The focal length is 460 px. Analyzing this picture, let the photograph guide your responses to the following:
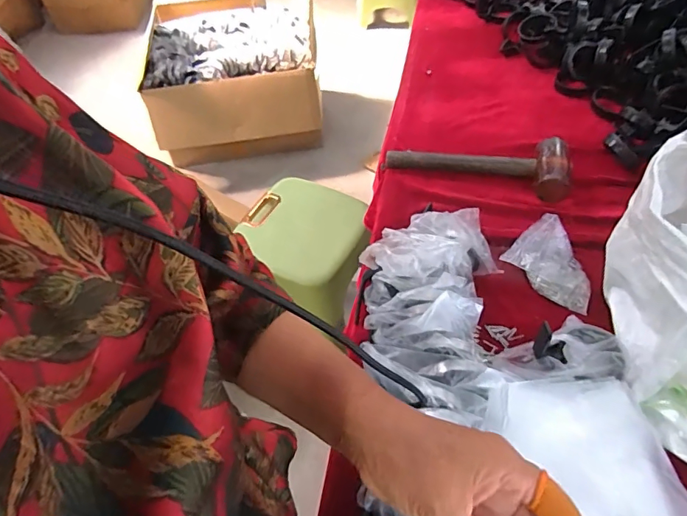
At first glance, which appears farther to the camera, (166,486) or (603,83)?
(603,83)

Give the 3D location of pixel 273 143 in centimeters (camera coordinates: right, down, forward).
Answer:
(-27.4, -44.5, 178.2)

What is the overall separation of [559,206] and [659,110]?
27.3cm

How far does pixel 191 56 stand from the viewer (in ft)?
5.718

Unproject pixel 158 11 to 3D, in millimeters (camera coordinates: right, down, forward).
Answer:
(-843, -1126, 2094)

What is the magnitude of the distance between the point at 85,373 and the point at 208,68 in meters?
1.690

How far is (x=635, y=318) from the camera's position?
1.850 feet

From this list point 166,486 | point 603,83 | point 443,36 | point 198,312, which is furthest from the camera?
point 443,36

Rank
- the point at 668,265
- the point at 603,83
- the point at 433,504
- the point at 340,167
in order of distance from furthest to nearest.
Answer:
the point at 340,167 > the point at 603,83 > the point at 668,265 > the point at 433,504

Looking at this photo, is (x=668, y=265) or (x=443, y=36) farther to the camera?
(x=443, y=36)

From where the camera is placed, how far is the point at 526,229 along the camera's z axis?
69.1cm

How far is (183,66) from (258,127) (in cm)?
34.0

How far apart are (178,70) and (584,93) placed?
136.1 centimetres

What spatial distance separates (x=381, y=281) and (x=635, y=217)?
306 millimetres

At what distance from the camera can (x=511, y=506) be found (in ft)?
0.838

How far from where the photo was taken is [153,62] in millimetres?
1681

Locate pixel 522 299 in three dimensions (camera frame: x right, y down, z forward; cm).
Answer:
(24.3, 5.7, 62.4)

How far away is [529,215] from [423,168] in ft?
0.627

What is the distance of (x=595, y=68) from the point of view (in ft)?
2.943

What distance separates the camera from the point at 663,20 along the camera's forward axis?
864mm

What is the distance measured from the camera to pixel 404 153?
79.5cm

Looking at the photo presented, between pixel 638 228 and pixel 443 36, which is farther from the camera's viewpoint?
pixel 443 36

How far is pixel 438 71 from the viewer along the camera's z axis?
986 millimetres
